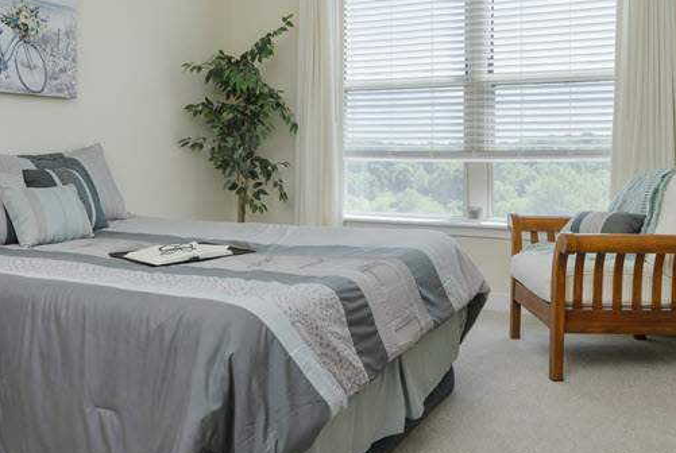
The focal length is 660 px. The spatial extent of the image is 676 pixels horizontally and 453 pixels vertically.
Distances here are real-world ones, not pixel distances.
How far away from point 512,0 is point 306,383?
131 inches

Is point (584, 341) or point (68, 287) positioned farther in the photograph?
point (584, 341)

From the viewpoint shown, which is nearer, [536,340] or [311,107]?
[536,340]

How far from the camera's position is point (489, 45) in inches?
165

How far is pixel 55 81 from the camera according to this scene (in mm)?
3457

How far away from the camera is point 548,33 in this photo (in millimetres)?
4024

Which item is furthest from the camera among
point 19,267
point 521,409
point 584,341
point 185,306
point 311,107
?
point 311,107

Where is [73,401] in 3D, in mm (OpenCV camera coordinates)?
(-645, 426, 1607)

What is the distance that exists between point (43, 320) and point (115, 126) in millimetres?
2469

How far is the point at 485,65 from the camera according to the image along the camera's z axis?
420cm

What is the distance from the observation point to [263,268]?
207cm

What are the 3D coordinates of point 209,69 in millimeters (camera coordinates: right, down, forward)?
(-920, -1128, 4688)

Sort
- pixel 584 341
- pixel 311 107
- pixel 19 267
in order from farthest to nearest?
pixel 311 107
pixel 584 341
pixel 19 267

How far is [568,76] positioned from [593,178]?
2.10 feet

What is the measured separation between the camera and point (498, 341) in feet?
11.6

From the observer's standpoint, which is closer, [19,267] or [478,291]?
[19,267]

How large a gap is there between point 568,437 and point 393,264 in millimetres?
893

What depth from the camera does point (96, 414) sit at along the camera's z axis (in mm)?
1573

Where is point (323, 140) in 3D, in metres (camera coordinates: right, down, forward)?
(-0.10, -0.59, 4.53)

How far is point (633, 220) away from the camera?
3.15 meters

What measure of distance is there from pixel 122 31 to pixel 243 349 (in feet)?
10.1

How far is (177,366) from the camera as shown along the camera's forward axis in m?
1.46

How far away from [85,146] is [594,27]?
306cm
